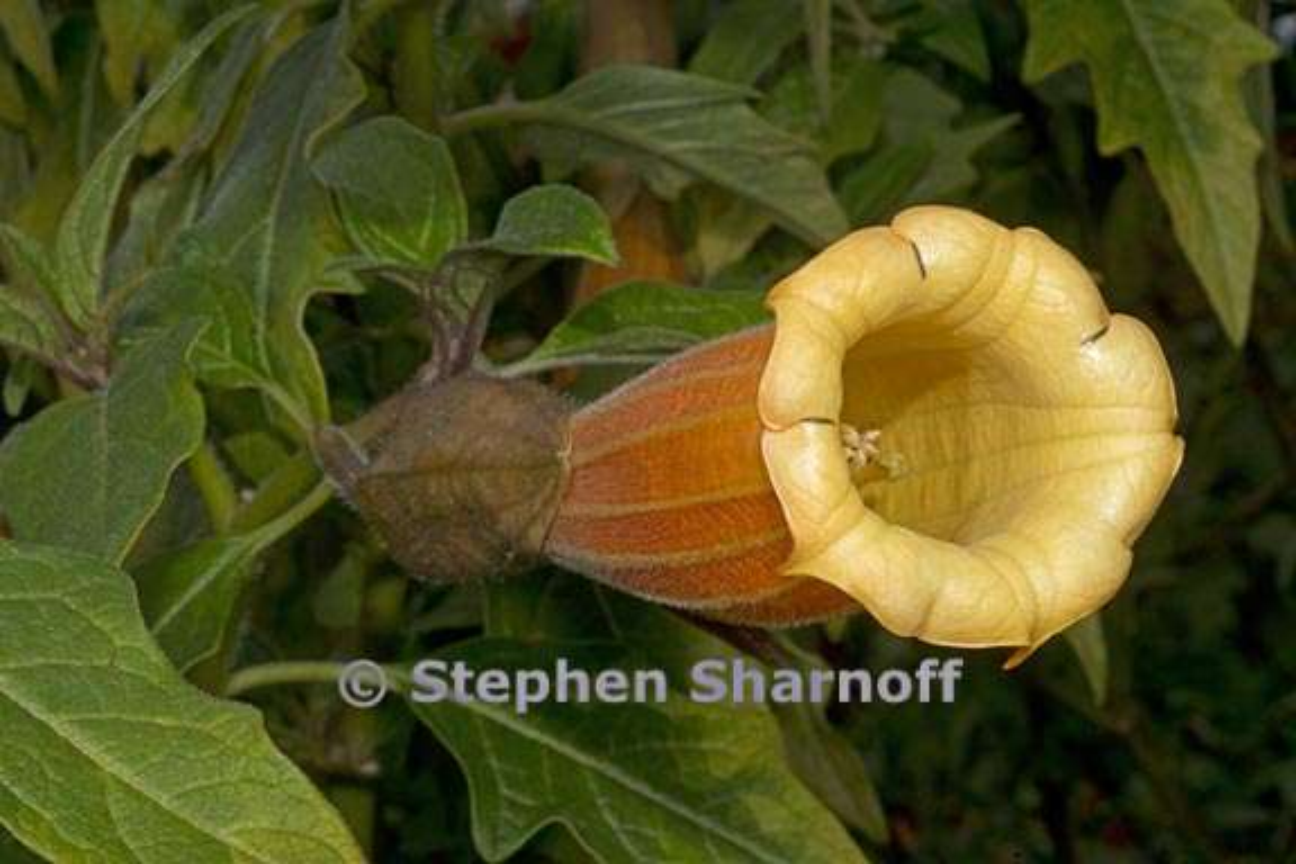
The depth at the orange flower tube at (887, 446) is 644 mm.
The camera is separated from the large leaf at (264, 235) by 713 mm.
From the orange flower tube at (887, 446) to the large leaf at (264, 235) it is 136 mm.
